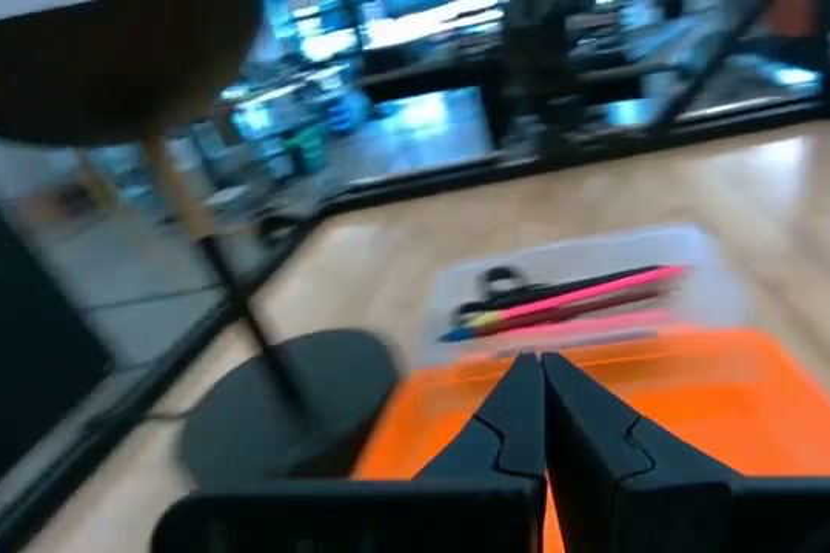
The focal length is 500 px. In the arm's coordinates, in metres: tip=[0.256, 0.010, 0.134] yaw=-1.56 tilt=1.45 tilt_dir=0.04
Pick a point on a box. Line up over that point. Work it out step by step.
Box: pixel (610, 264)
Where the gripper would land: below the picture
Offset right in the picture ≈ 0.062 m
Offset up in the picture ≈ 0.268 m
Picture right, in the arm's axes = (cos(yaw), sin(yaw)) = (cos(-1.56), sin(-1.56)) = (0.011, -1.000)
Picture up, in the arm's axes = (-sin(yaw), cos(yaw)) = (1.000, 0.011)
Move = offset right × picture right + offset up × picture up = 0.062 × (0.011, -1.000) + 0.268 × (1.000, 0.011) = (0.269, -0.059) m
Goal = tip + move = (0.256, 0.010) + (0.269, -0.059) = (0.525, -0.049) m
Distance to move = √(0.269² + (-0.059)²) = 0.275 m
Lined up before the move (within 0.02 m)? 0.275 ≥ 0.02, so no
